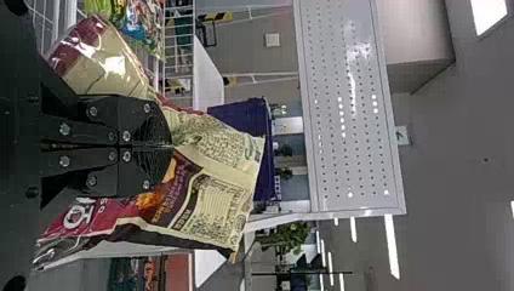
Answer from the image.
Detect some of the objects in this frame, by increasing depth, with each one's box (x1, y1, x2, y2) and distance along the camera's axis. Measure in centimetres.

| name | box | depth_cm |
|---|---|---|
| white perforated metal panel | [295, 0, 405, 215] | 57.5 |
| blue plastic crate | [207, 98, 275, 201] | 138.4 |
| white table | [193, 36, 224, 112] | 152.7 |
| green potted plant | [256, 222, 310, 256] | 796.7 |

